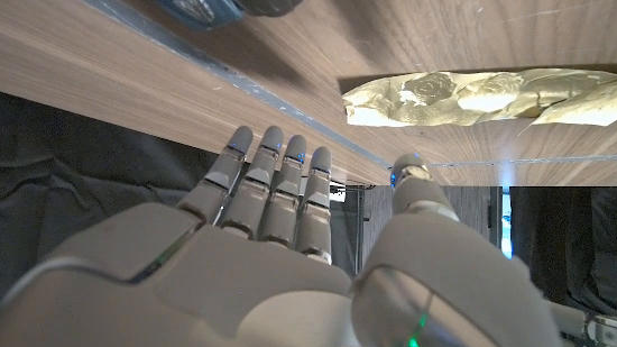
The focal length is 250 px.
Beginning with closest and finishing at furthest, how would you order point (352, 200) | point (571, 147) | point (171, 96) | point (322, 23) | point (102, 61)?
point (322, 23) < point (102, 61) < point (171, 96) < point (571, 147) < point (352, 200)

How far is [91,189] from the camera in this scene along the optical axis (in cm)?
33.9

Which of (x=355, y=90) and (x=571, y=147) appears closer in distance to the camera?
(x=355, y=90)

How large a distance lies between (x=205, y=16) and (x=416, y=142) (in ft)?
0.863

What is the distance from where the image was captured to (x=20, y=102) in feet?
0.967

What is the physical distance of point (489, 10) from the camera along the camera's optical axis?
0.121m

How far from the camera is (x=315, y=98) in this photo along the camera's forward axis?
0.710 feet

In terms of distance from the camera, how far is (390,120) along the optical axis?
0.768ft

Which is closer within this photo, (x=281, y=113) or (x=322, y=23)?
(x=322, y=23)

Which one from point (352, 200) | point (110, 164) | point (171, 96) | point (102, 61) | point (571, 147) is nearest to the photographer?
point (102, 61)

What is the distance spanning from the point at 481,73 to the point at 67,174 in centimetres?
46.1

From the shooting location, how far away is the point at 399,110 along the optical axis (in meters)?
0.219

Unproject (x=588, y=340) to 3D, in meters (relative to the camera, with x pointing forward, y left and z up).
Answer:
(0.180, -0.199, -0.110)

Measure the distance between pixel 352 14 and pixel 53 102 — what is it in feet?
1.139

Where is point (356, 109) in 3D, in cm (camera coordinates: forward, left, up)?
(22.3, -4.2, 5.2)

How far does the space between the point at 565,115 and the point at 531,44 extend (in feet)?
0.329

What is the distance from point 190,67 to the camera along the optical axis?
0.607 feet

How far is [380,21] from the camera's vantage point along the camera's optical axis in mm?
131

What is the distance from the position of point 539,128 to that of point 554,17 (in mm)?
155

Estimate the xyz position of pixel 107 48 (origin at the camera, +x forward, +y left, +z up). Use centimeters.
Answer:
(17.0, 13.9, 7.9)

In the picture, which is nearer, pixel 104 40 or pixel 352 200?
pixel 104 40

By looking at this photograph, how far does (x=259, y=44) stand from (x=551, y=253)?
151.0 cm

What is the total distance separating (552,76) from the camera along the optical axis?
0.527ft
